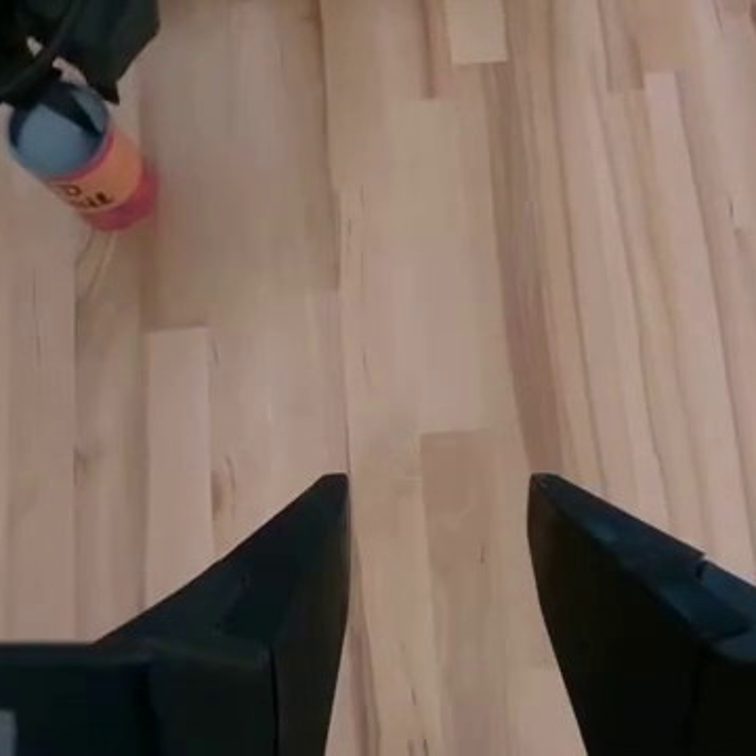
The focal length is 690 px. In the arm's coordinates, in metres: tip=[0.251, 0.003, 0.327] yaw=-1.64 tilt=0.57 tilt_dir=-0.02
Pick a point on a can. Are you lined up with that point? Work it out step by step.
Can: at (78, 154)
Where the gripper would land: (413, 523)
Error right in the image ~ -0.196 m
Error up in the image ~ 0.211 m
Image right, in the arm's axes = (cos(yaw), sin(yaw)) = (cos(-1.64), sin(-1.64)) = (-0.069, -0.998)
Image up, in the arm's axes = (-sin(yaw), cos(yaw)) = (0.998, -0.069)
Move = error right * image right + error up * image up = -0.196 * (-0.069, -0.998) + 0.211 * (0.998, -0.069) = (0.224, 0.181) m
Goal = tip + move = (0.251, 0.003) + (0.224, 0.181) = (0.475, 0.184) m
Length of the move = sqrt(0.224**2 + 0.181**2) = 0.288 m
Lined up (within 0.02 m)? 0.288 >= 0.02, so no
